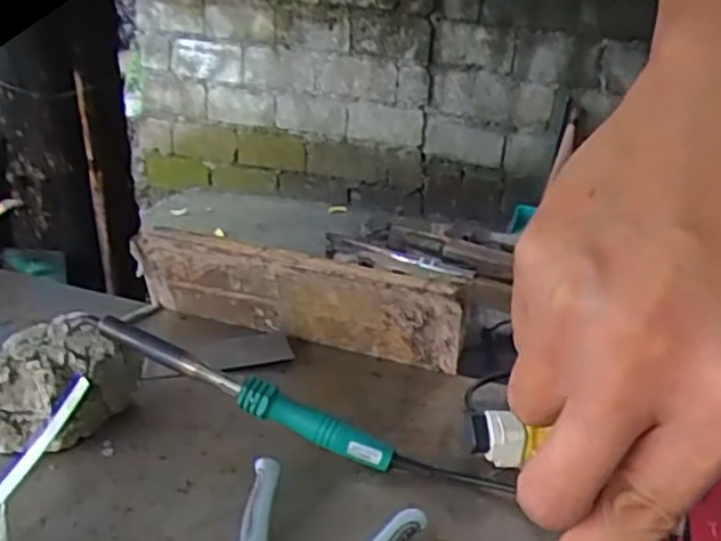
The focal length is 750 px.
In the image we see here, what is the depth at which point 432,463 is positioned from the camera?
23.10 inches

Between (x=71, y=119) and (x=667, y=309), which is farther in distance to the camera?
(x=71, y=119)

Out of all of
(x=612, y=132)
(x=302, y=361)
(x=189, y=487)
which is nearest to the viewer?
(x=612, y=132)

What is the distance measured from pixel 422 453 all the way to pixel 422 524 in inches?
3.81

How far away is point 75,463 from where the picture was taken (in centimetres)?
56.0

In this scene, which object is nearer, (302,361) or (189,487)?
(189,487)

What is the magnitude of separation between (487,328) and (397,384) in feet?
1.741

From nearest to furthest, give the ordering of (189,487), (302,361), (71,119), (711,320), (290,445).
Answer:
(711,320), (189,487), (290,445), (302,361), (71,119)

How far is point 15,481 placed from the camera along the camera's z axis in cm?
45.6

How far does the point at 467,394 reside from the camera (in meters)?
0.677

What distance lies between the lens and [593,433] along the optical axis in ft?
0.617

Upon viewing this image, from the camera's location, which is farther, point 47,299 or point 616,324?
point 47,299

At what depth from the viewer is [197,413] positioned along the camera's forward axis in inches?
24.57

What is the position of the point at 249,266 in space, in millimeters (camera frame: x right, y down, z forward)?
(-104, -4, 709)

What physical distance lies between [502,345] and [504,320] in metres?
0.042

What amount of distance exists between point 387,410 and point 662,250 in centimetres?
49.1

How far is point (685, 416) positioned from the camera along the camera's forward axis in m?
0.181

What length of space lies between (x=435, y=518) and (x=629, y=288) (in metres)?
0.396

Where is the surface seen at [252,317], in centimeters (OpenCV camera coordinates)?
(-10.8, 4.7, 75.5)

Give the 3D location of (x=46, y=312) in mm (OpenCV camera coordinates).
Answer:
(-311, 41, 754)

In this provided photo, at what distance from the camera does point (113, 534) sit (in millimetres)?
503

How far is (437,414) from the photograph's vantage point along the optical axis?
65.5cm

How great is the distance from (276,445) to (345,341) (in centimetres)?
16.3
